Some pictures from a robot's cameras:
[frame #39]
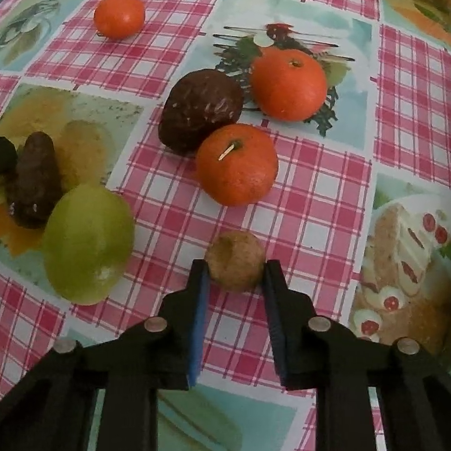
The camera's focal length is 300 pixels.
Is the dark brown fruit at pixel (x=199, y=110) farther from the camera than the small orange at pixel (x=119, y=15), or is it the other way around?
small orange
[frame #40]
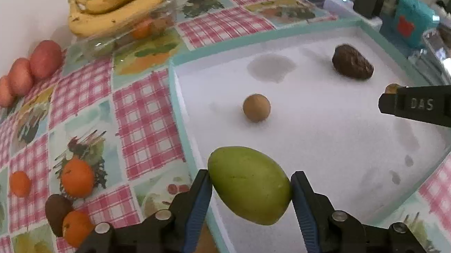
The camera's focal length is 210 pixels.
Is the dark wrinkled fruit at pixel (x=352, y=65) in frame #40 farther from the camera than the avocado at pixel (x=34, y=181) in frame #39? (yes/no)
yes
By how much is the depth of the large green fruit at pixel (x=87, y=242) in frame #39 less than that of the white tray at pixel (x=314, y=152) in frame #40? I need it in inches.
3.4
